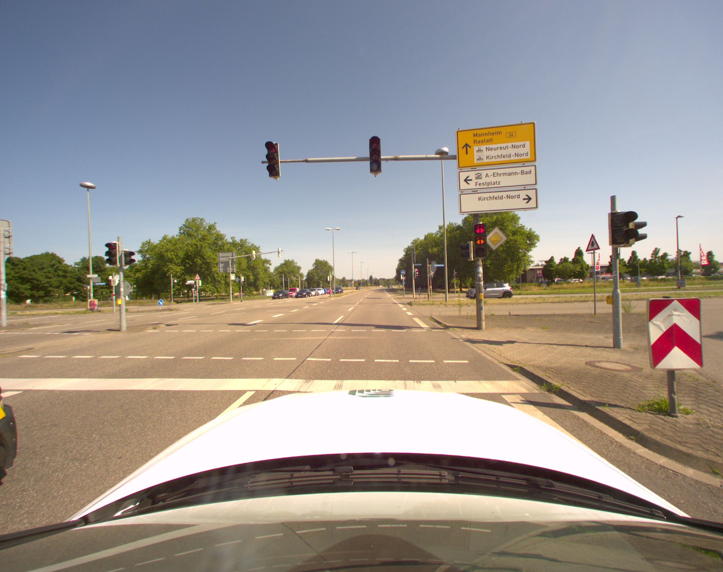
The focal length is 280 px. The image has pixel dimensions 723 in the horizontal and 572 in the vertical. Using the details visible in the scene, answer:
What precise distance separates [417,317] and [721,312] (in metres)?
13.9

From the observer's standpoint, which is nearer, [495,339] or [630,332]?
[495,339]

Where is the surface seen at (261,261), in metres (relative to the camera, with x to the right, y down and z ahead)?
(-25.01, -6.13, 70.52)

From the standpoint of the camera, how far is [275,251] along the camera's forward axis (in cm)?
3672

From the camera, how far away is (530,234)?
1698 inches

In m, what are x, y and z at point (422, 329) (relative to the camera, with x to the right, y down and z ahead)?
(2.13, 1.49, 9.52)

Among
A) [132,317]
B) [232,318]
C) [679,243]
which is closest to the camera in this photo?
[232,318]

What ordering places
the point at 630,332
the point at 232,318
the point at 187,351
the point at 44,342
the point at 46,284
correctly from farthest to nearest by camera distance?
1. the point at 46,284
2. the point at 232,318
3. the point at 44,342
4. the point at 630,332
5. the point at 187,351

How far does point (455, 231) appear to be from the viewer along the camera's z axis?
52.1 metres

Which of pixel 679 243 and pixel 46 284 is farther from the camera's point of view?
pixel 46 284

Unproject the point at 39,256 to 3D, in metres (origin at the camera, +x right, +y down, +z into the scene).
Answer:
(-65.60, -5.93, 58.12)

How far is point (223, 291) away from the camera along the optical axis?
54.2m

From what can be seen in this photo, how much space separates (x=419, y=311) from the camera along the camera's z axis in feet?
54.0

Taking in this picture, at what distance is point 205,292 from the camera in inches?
2004

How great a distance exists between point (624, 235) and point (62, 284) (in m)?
89.0

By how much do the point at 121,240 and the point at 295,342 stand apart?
852 cm

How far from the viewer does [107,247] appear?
10.2 metres

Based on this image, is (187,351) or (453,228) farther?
(453,228)

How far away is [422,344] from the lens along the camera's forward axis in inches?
275

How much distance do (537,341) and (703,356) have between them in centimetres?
290

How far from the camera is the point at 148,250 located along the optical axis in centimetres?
5993

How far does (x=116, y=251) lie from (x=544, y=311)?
19.2 meters

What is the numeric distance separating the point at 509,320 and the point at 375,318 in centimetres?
559
